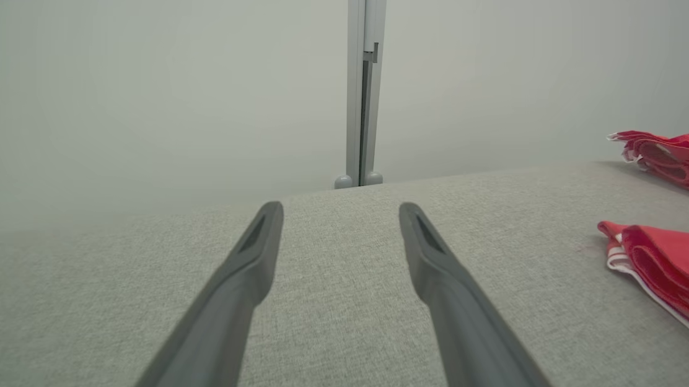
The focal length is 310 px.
Input: is the point at (397, 343) further away than 300 mm from cam
Reply YES or NO.
Output: NO
Input: Between the point at (469, 5) and the point at (551, 338), what's closest to the camera?
Output: the point at (551, 338)
Input: When you look at this photo, can you tell me which of the two, the point at (409, 339) or the point at (219, 35), is positioned farther away from the camera that took it?
Output: the point at (219, 35)
Input: Check: the point at (107, 113) nearer than 800 mm to camera? Reply YES or NO.
Output: YES
Input: The point at (382, 10) — depth?
Output: 532 mm
Input: Find the real distance, not the image one, between the point at (551, 338) and the point at (469, 5).
Output: 603 mm
Input: From the point at (397, 343), how far is the point at (219, 35)?
Output: 529 mm
